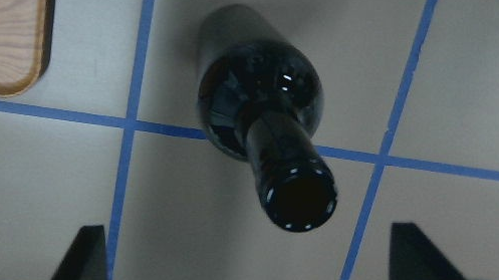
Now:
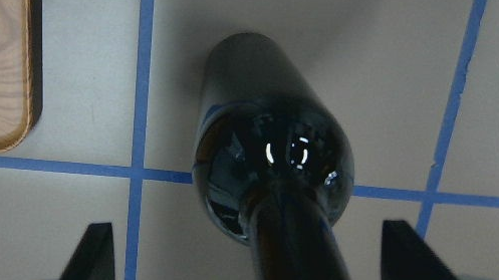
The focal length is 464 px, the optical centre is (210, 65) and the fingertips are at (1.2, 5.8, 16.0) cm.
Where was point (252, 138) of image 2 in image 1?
[246, 74]
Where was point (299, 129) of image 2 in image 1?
[284, 69]
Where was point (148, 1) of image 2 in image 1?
out of view
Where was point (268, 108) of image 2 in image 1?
[259, 51]
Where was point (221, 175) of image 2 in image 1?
[220, 102]
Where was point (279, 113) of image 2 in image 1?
[268, 55]
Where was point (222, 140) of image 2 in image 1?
[220, 77]
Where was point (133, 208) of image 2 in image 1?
[124, 155]
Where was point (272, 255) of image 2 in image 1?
[262, 145]
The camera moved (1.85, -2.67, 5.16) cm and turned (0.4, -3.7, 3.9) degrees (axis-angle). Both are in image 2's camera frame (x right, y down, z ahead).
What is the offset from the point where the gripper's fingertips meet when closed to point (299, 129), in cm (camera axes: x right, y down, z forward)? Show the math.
Match in image 1: (284, 69)
Lens distortion: small
Without the rotation = (284, 69) rotated by (-0.4, 3.7, -3.9) degrees = (315, 66)
Shift in y = 66 - 129 = -63 px
Pixels from centre = 66 - 65 = 1 px
Depth = (focal length · move down - pixels from centre · move ahead) / shift = (464 · (-2.67) - 1 · 5.16) / (-63) = (-1238.88 - 5.16) / (-63) = -1244.04 / (-63) = 19.7 cm
Right of the camera = (x - centre x) · depth / focal length = (299 - 210) · 19.7 / 464 = 3.8 cm
Down from the camera = (y - centre y) · depth / focal length = (129 - 65) · 19.7 / 464 = 2.7 cm
From the fingertips = (right, down, depth) - fingertips = (3.8, 2.7, 19.7) - (1.2, 5.8, 16.0) = (2.6, -3.1, 3.7) cm
If I closed now, would that point be between the fingertips? no
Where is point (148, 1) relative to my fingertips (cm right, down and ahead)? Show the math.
Match in image 1: out of view, so can't triangulate
Estimated depth ≈ 34.1 cm
Right of the camera = (x - centre x) · depth / focal length = (148 - 210) · 34.1 / 464 = -4.6 cm
Down from the camera = (y - centre y) · depth / focal length = (1 - 65) · 34.1 / 464 = -4.7 cm
From the fingertips = (right, down, depth) - fingertips = (-4.6, -4.7, 34.1) - (1.2, 5.8, 16.0) = (-5.8, -10.5, 18.1) cm
If I closed now, would that point be between the fingertips? no
